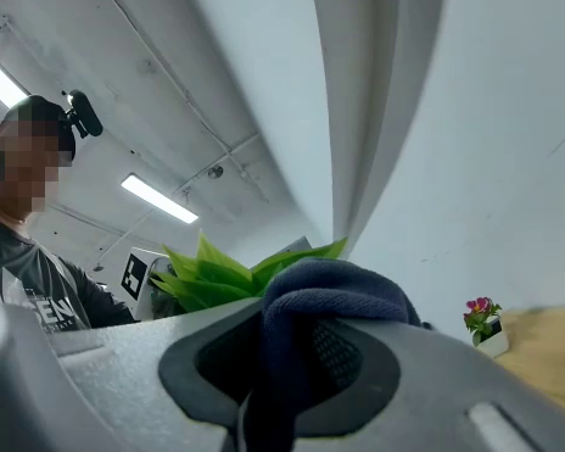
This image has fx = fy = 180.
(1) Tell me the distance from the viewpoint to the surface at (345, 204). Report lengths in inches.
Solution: 41.5 inches.
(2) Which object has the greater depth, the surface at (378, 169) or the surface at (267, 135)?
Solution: The surface at (267, 135).
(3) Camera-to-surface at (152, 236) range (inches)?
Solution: 127.0 inches.
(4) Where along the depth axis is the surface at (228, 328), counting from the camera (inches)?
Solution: 2.8 inches.
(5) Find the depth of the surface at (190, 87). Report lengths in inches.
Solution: 55.7 inches.
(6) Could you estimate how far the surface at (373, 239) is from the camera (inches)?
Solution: 45.4 inches.
